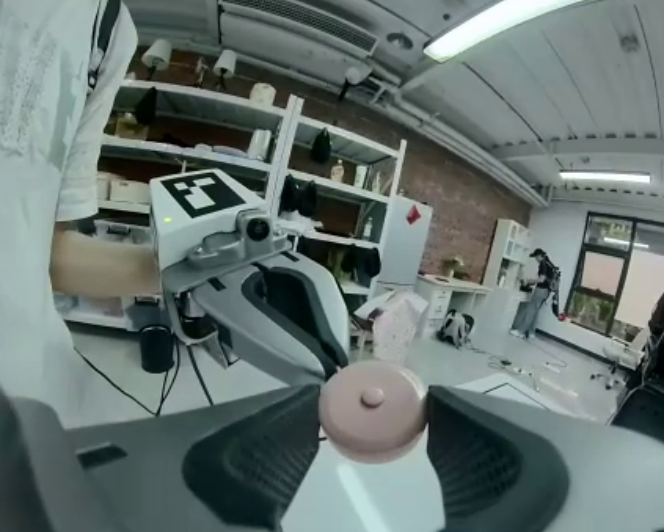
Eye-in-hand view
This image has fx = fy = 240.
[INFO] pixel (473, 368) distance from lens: 213 cm
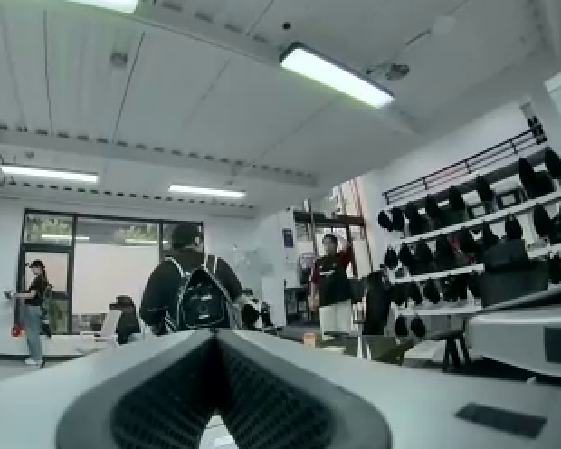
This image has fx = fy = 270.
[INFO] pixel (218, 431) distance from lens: 56 cm
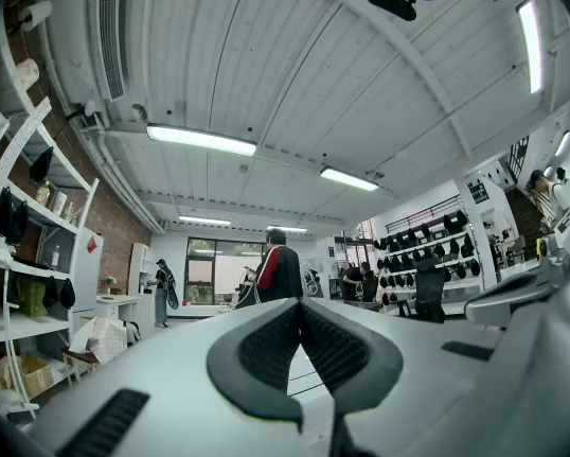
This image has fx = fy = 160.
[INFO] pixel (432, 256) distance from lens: 230 cm
